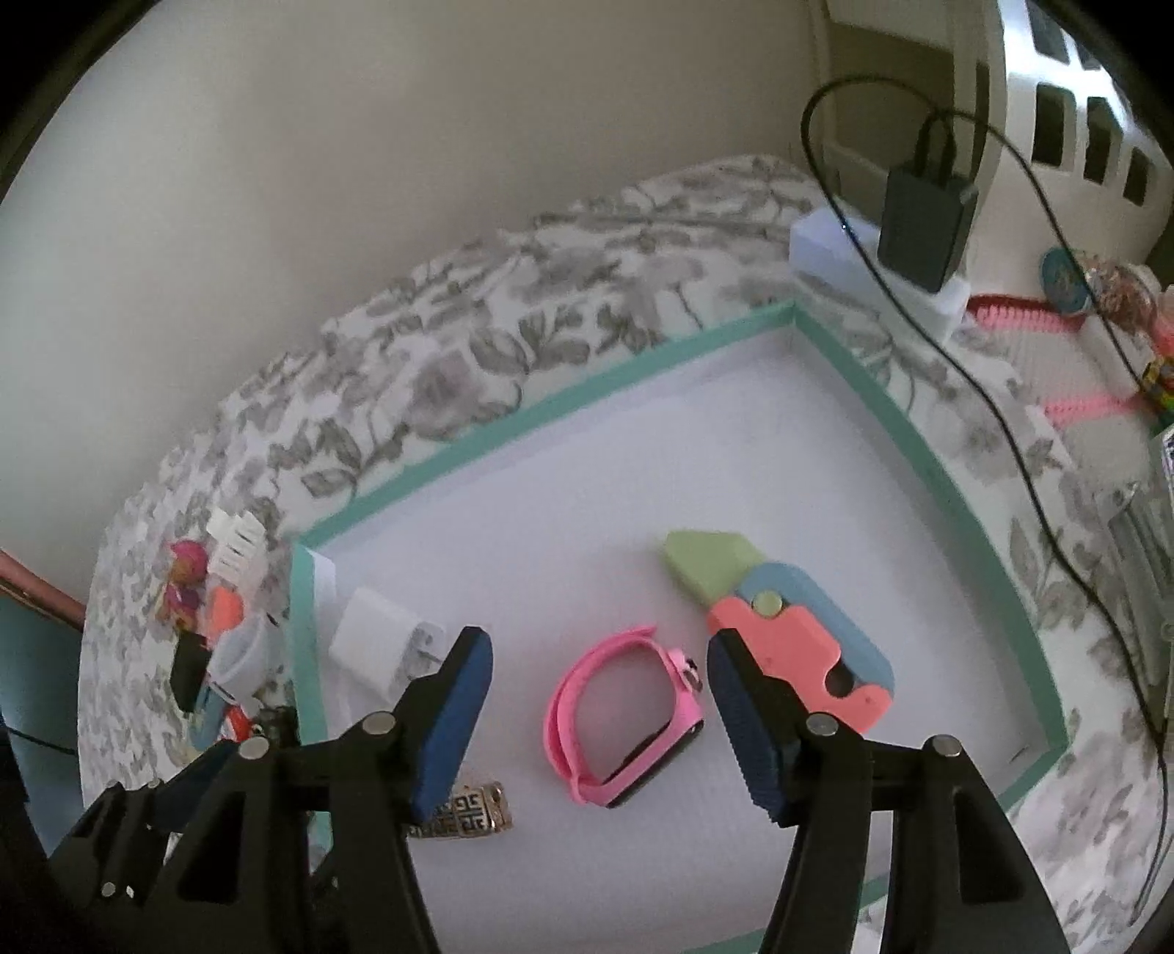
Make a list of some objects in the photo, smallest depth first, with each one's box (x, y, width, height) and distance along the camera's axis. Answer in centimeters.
- colorful plastic toy: [663, 531, 232, 202]; 13.5 cm
- patterned metal lighter: [406, 782, 107, 56]; 14.0 cm
- pink wristband watch: [544, 626, 160, 182]; 14.6 cm
- white power adapter: [328, 588, 116, 115]; 17.0 cm
- white tray: [291, 307, 775, 647]; 19.9 cm
- white power strip: [790, 207, 181, 137]; 21.0 cm

